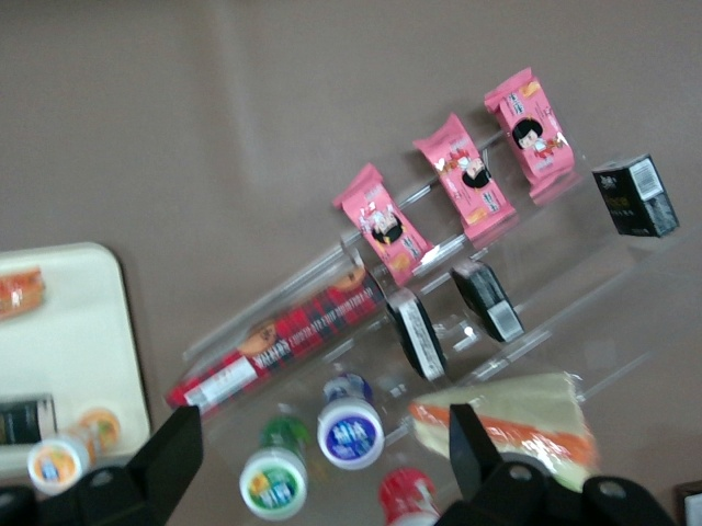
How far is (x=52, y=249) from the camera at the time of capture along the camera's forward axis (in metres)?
0.502

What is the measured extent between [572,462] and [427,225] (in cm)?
29.8

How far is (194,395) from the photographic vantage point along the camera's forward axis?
0.414m

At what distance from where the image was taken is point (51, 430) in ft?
1.706

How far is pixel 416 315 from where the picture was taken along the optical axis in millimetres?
380

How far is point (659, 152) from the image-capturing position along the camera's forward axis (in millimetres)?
515

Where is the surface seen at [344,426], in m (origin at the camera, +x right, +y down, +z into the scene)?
(-0.009, 0.139, 0.358)

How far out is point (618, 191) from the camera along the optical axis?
1.307ft

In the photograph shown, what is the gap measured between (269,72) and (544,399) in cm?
44.6

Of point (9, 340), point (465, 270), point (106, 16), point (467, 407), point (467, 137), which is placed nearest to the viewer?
point (467, 407)

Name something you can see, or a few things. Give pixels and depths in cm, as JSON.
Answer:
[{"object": "tray", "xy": [82, 340], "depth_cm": 51.4}]

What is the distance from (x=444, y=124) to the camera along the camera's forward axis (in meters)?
0.503

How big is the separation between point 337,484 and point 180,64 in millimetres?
550

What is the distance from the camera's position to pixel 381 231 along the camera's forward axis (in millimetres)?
447

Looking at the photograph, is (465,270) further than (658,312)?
No

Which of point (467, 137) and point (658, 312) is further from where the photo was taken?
point (658, 312)

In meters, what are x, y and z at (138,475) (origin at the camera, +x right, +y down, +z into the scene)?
(-0.054, 0.053, 0.104)

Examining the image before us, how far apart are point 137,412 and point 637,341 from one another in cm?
64.2
